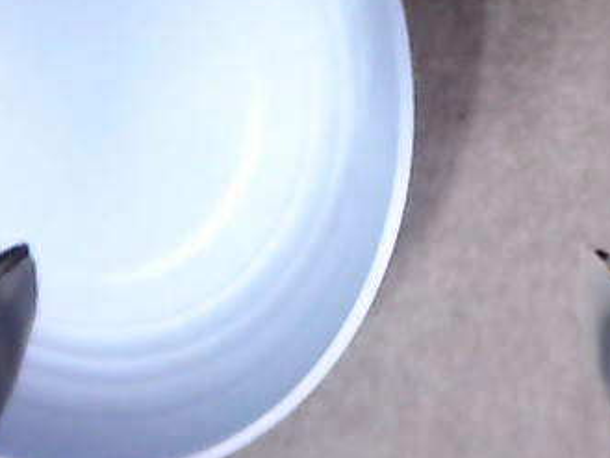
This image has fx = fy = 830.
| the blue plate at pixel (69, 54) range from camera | 22.7 cm |
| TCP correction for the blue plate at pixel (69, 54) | Left 6.9 cm; up 0.4 cm |
